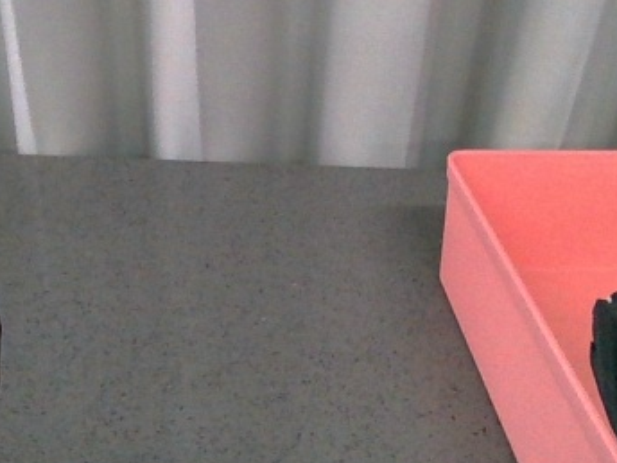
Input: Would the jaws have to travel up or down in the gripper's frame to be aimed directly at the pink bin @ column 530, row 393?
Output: down
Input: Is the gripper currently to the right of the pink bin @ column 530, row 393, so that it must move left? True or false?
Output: False.
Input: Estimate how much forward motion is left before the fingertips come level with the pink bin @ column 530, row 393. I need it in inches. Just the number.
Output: 7.4
